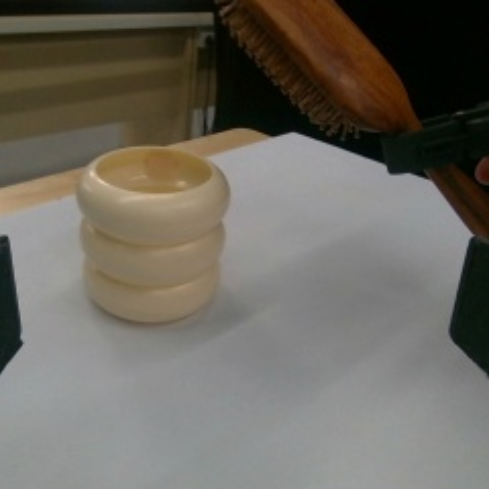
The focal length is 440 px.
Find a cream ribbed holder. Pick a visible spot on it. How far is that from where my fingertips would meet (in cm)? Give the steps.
Where the fingertips would meet: pixel (225, 273), depth: about 11.4 cm
Cream ribbed holder: pixel (182, 198), depth: about 26.7 cm
Ahead = object depth - fingertip depth = 26.7 - 11.4 = 15.3 cm
Right of the fingertips: about -1.3 cm
Down from the fingertips: about -3.5 cm
Total distance = sqrt(ahead^2 + right^2 + down^2) = sqrt(15.3^2 + (-1.3)^2 + (-3.5)^2) = 15.7 cm
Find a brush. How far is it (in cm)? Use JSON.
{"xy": [306, 43], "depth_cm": 23.7}
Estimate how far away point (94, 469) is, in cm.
22.4
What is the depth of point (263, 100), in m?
1.405
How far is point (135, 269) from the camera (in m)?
0.286
